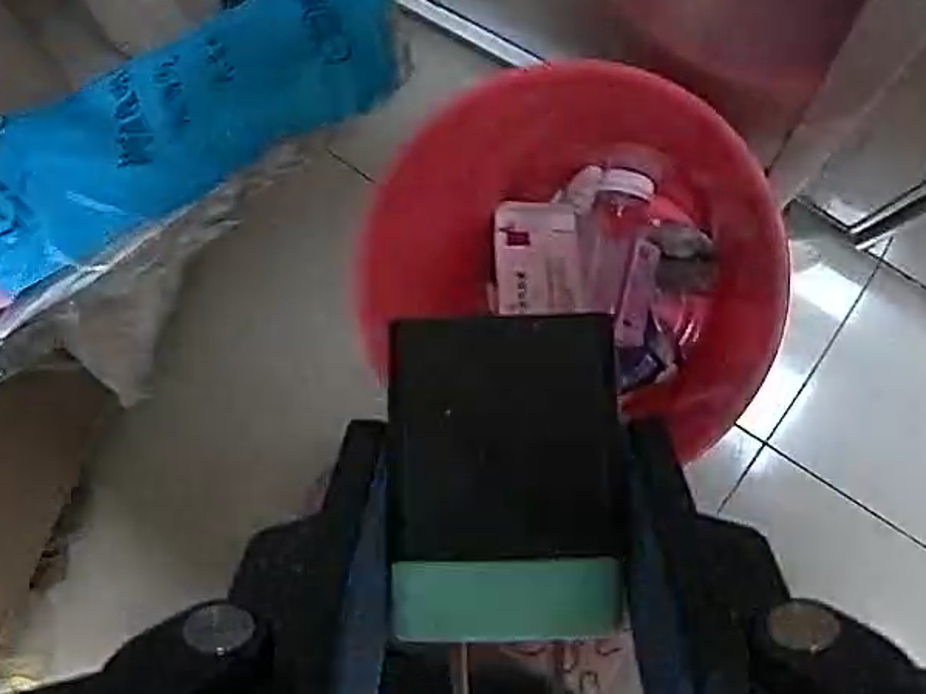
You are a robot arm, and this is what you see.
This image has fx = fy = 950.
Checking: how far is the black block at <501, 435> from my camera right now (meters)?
0.101

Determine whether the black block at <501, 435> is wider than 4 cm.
No.

